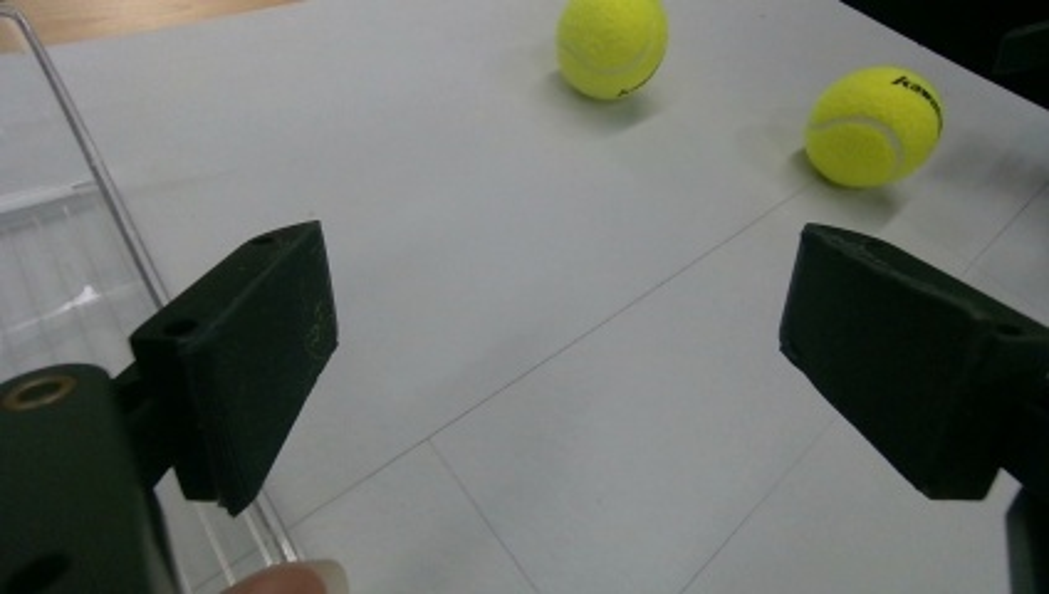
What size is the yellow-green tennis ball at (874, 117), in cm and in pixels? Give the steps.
Physical span ≈ 6.2 cm
Opposite edges: (874, 68), (874, 184)
Apparent span = 184 − 68 = 116 px
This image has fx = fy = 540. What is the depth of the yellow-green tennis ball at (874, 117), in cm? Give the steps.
Depth = focal length × physical span / apparent span = 540 × 6.2 / 116 = 28.9 cm
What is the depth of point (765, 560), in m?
0.18
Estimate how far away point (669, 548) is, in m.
0.18
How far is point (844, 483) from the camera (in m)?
0.21
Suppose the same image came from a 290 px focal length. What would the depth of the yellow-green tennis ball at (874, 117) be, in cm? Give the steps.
Depth = focal length × physical span / apparent span = 290 × 6.2 / 116 = 15.5 cm
